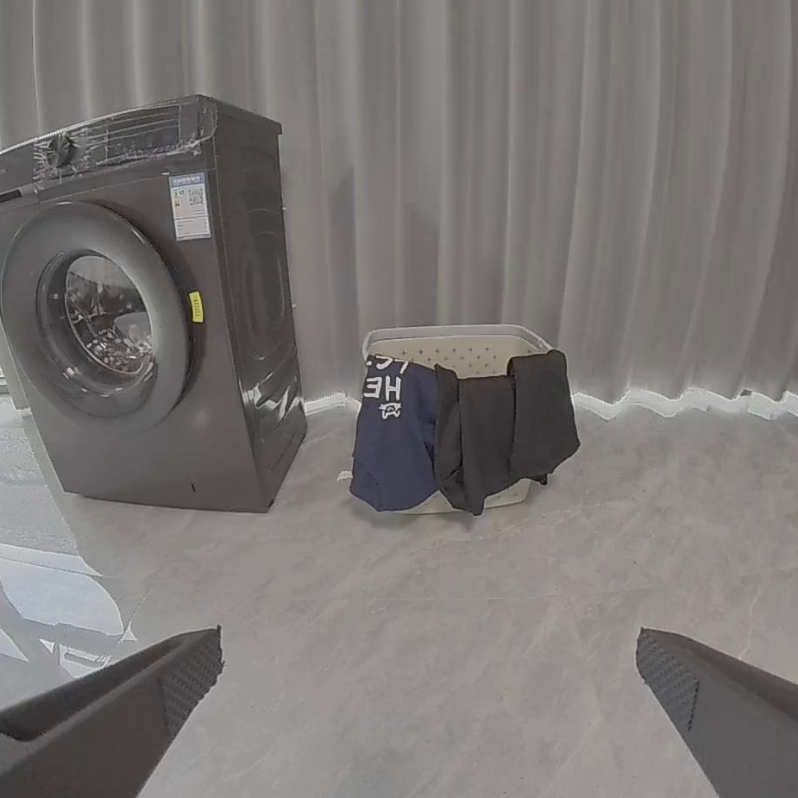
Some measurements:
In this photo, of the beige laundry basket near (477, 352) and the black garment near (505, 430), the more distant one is the beige laundry basket.
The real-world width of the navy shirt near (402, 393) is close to 0.140m.
